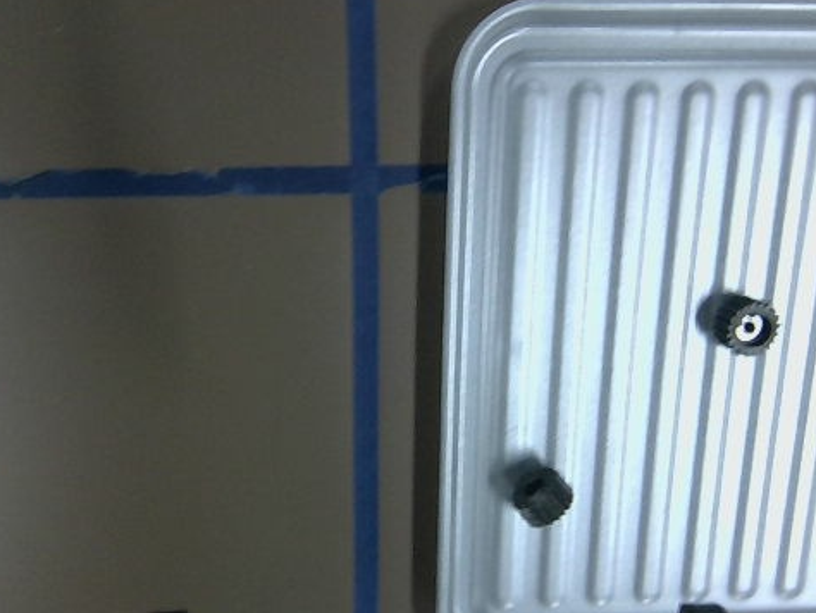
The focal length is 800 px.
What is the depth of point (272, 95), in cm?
27.9
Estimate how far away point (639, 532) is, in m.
0.326
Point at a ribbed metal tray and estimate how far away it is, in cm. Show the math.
Pixel: (660, 155)
Endpoints: (678, 0), (678, 606)
Size in pixels = 606 - 0 = 606 px
Physical size ~ 23.7 cm
Distance = focal length * physical size / size in pixels = 800 * 23.7 / 606 = 31.3 cm
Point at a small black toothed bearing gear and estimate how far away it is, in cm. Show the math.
Pixel: (748, 324)
Endpoints: (715, 324), (778, 324)
Size in pixels = 778 - 715 = 63 px
Physical size ~ 2.3 cm
Distance = focal length * physical size / size in pixels = 800 * 2.3 / 63 = 29.2 cm
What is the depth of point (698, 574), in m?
0.332
